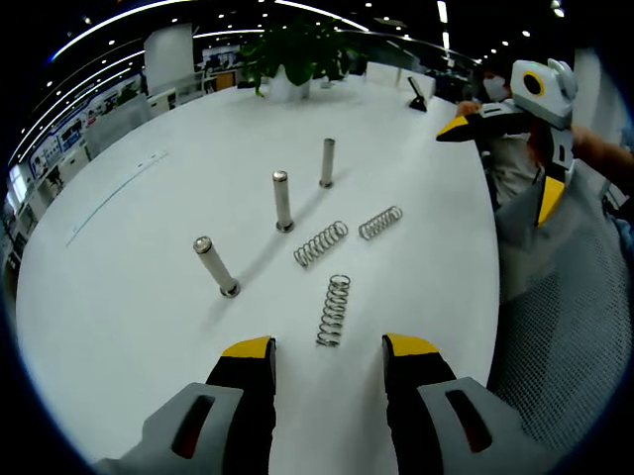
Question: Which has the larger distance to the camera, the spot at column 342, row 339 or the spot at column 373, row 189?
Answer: The spot at column 373, row 189.

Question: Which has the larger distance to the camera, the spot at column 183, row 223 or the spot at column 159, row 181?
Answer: The spot at column 159, row 181.

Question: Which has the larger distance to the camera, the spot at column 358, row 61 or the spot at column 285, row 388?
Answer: The spot at column 358, row 61.

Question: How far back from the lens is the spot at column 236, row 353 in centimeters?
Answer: 8.5 cm.

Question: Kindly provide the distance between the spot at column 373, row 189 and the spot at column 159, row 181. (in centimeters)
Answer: 32.5 cm.

